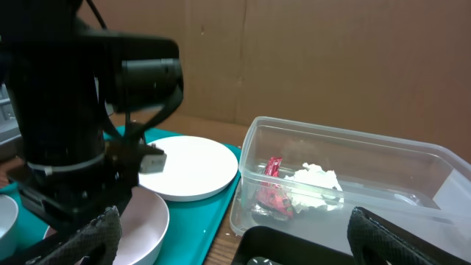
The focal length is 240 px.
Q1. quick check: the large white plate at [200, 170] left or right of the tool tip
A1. left

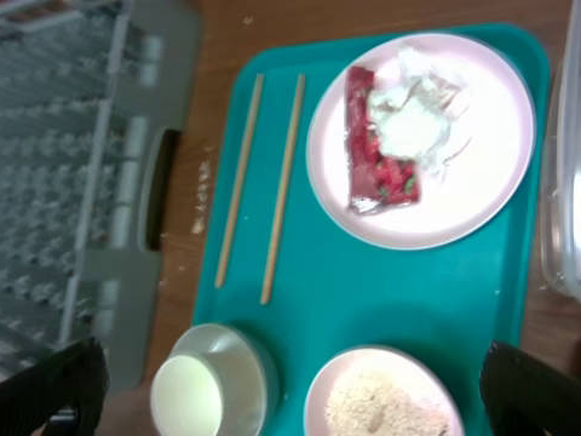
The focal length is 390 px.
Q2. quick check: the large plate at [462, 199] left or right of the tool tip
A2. right

